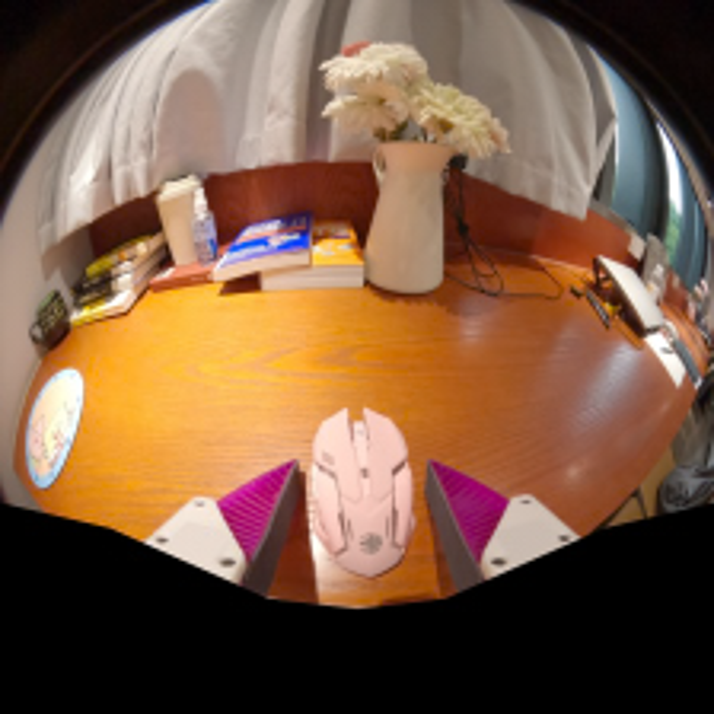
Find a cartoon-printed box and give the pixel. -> I can't tell, because I don't see any cartoon-printed box.
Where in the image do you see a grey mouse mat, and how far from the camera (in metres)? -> I don't see any grey mouse mat in this image.
Does the photo show a wooden table? Reply YES or NO. -> YES.
